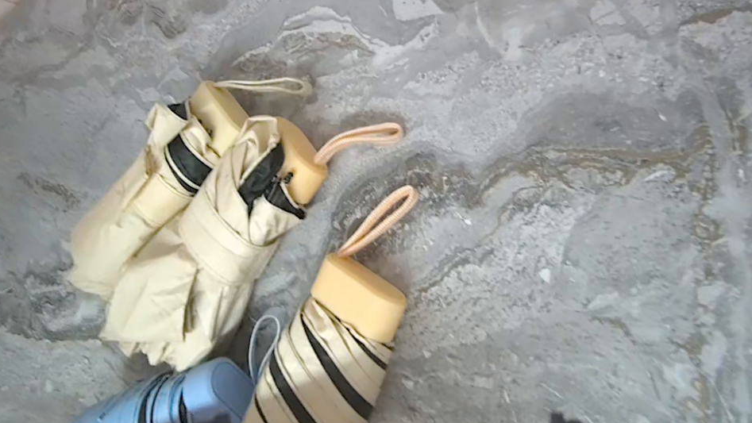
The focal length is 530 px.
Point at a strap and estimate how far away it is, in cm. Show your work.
Pixel: (383, 134)
Endpoints: (317, 152), (403, 128)
Apparent span = sqrt((403 - 317)**2 + (152 - 128)**2) = 89 px
Actual span ~ 5.2 cm
Depth = focal length * actual span / apparent span = 530 * 5.2 / 89 = 31.0 cm
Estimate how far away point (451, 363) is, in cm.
28.2
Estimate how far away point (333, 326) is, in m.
0.286
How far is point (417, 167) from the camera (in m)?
0.309
